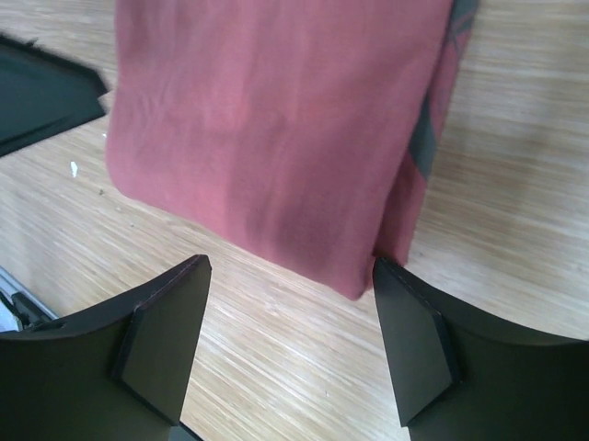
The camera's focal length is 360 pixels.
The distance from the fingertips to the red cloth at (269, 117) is 74mm.
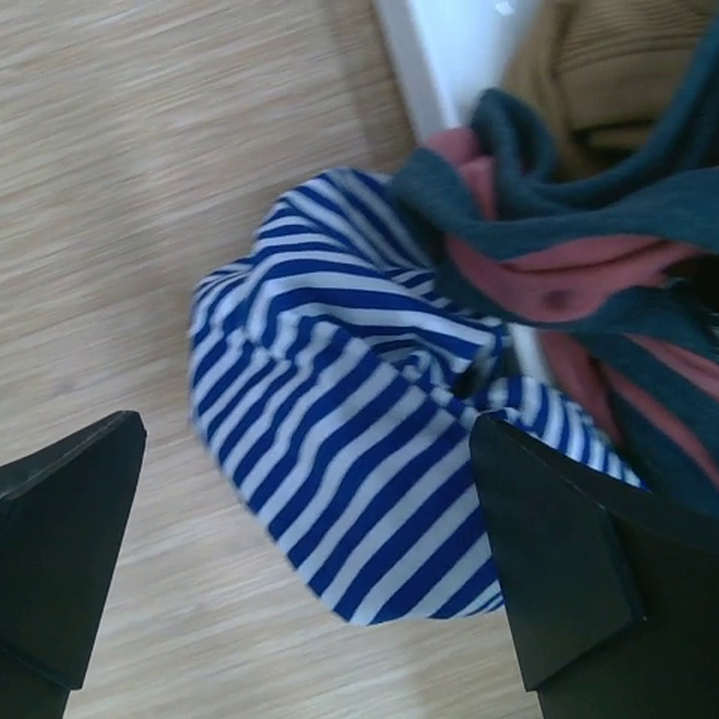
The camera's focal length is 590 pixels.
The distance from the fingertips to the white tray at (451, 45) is 165mm.
